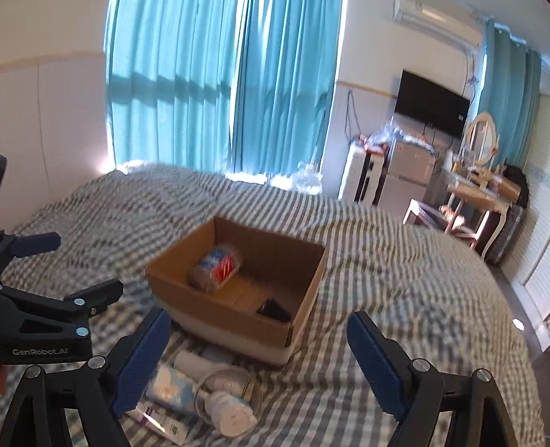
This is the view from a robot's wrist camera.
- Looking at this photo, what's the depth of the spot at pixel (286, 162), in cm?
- about 254.3 centimetres
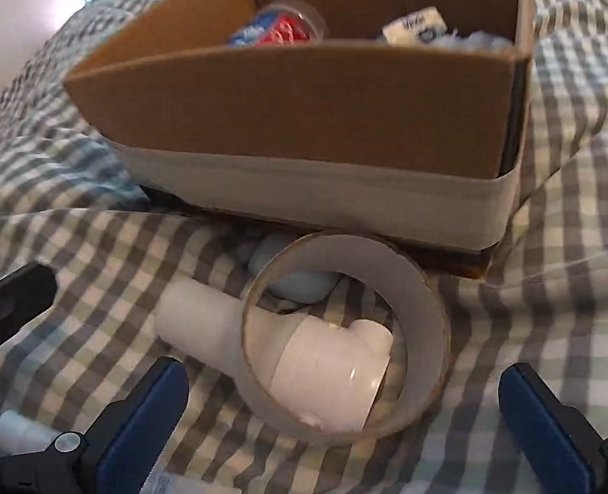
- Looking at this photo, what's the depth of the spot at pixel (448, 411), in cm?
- about 12.4 centimetres
